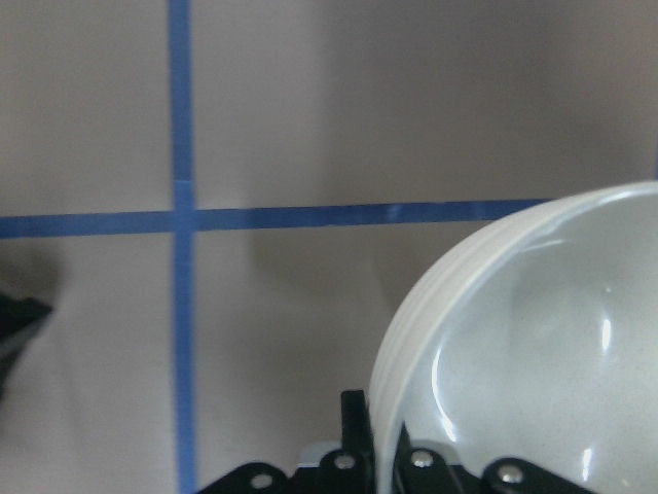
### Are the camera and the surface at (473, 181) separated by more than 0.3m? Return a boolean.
false

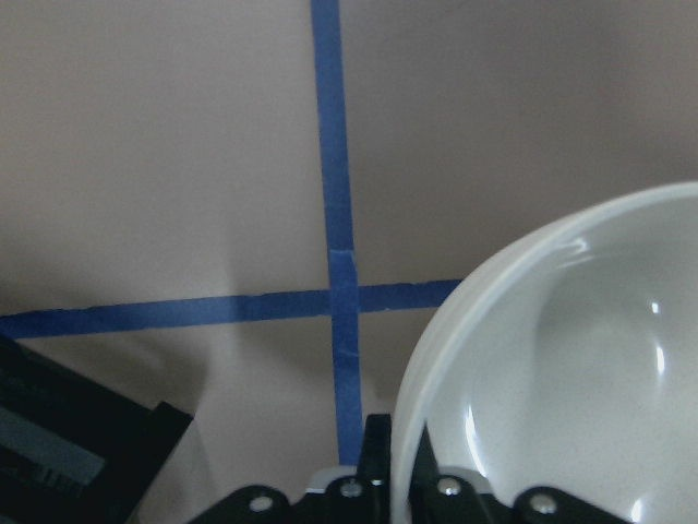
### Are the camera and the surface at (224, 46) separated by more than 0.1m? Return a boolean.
true

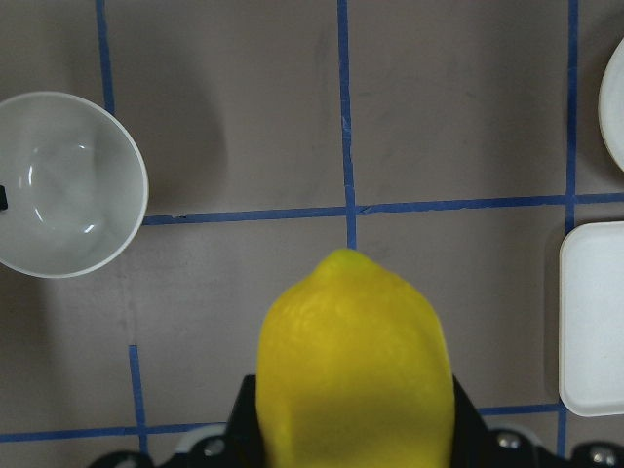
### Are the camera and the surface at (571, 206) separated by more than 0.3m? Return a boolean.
true

